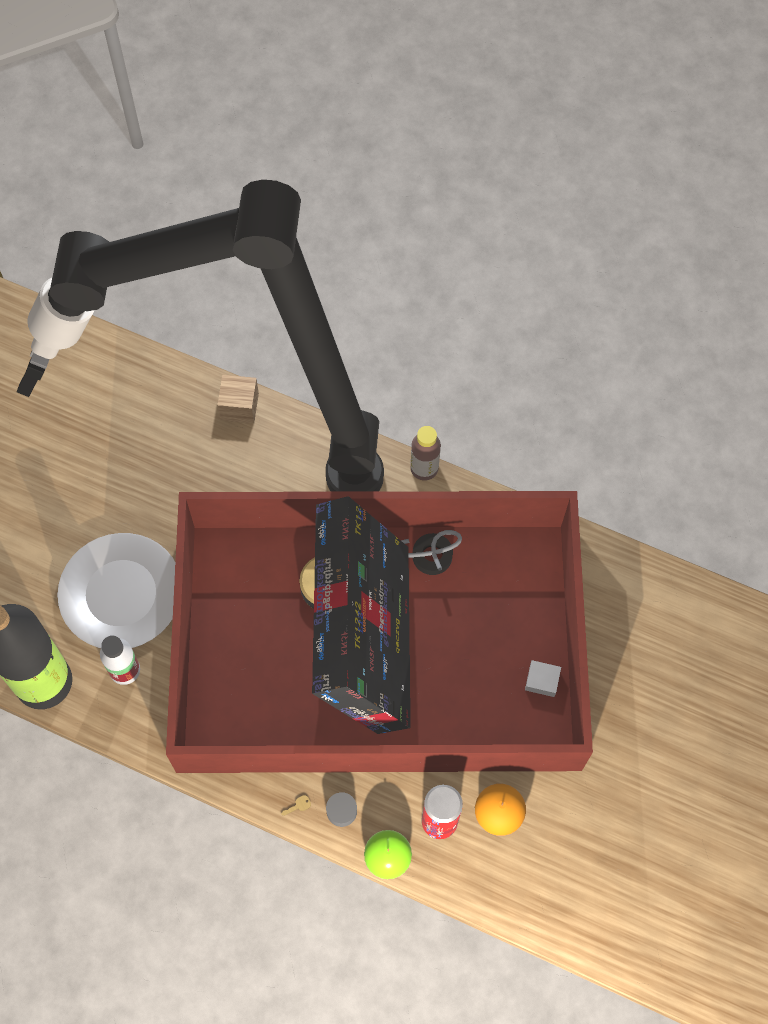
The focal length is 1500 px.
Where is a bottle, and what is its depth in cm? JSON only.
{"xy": [425, 454], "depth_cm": 231.1}
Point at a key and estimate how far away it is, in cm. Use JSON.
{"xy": [299, 805], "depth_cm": 219.3}
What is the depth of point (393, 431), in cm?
333.3
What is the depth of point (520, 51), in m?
3.734
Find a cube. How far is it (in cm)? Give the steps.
Location: (238, 399)
Edge pixels: (235, 421), (240, 376)
Apparent span = √((240 − 235)² + (421 − 376)²) = 45 px
Real span ≈ 7.3 cm
Depth = focal length × real span / apparent span = 1500 × 7.3 / 45 = 243.3 cm
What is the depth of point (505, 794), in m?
2.139
